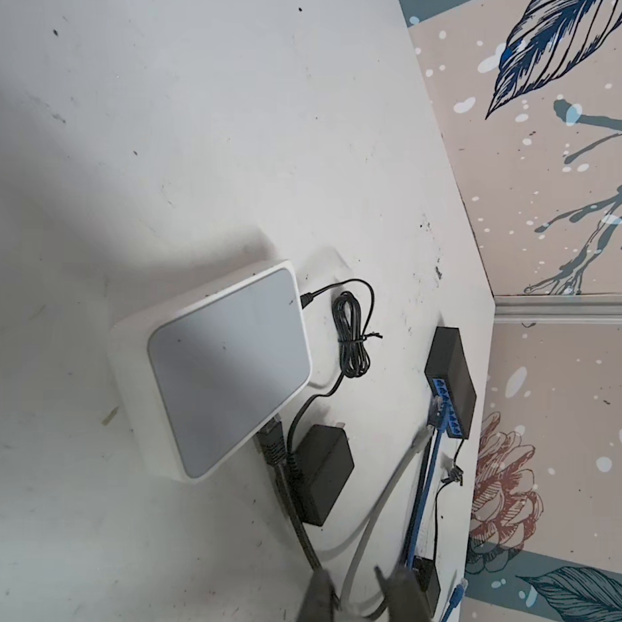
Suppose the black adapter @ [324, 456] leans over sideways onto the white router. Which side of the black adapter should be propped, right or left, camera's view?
left
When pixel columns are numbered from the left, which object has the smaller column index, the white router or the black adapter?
the white router
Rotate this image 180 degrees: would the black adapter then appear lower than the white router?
no
